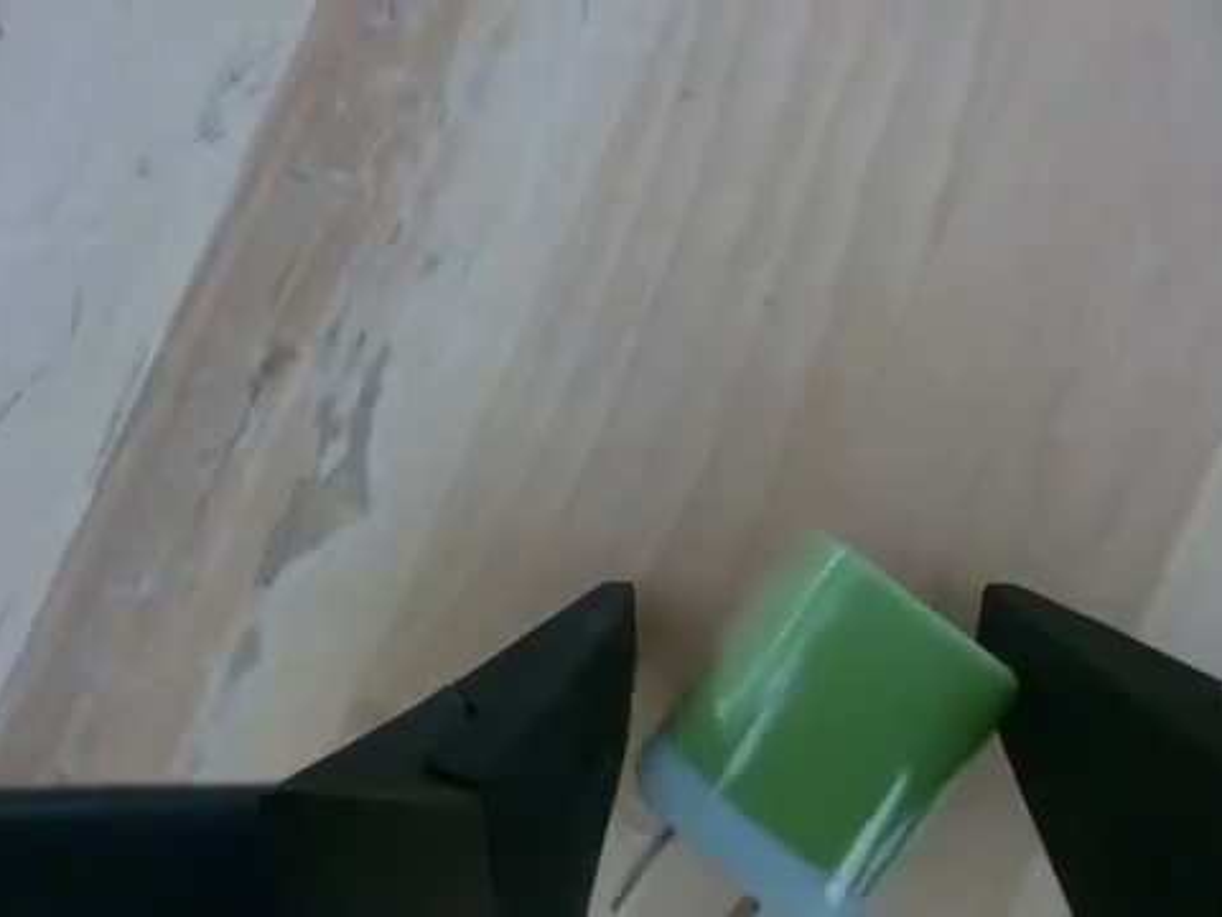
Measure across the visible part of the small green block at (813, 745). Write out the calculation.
Real span ≈ 3.4 cm
Endpoints: (725, 869), (917, 603)
Span in pixels = √((917 - 725)² + (869 - 603)²) = 328 px
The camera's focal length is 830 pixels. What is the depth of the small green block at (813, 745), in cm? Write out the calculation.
Depth = focal length · real span / span in pixels = 830 · 3.4 / 328 = 8.6 cm
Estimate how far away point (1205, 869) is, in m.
0.064
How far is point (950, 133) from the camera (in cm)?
10.6
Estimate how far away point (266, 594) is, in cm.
11.0
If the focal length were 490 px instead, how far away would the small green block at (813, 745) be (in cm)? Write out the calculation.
Depth = focal length · real span / span in pixels = 490 · 3.4 / 328 = 5.1 cm
